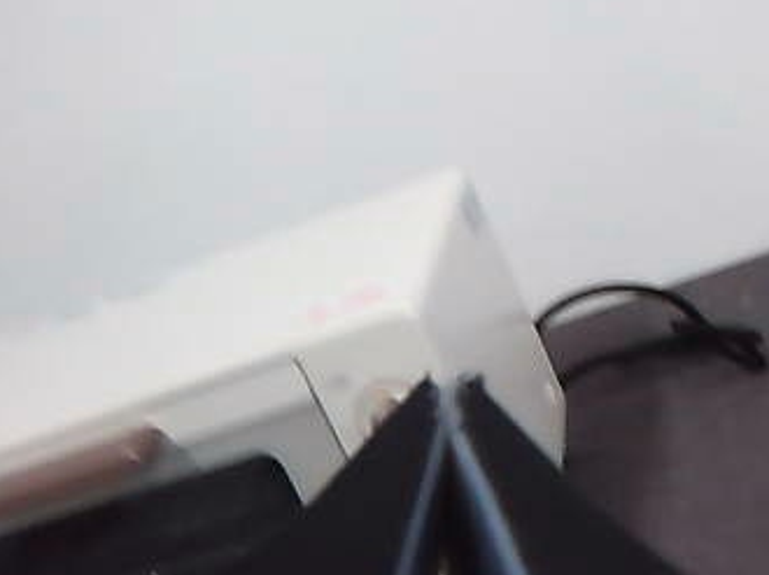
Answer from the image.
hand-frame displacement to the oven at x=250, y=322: 106 millimetres left, 185 millimetres down, 370 millimetres forward
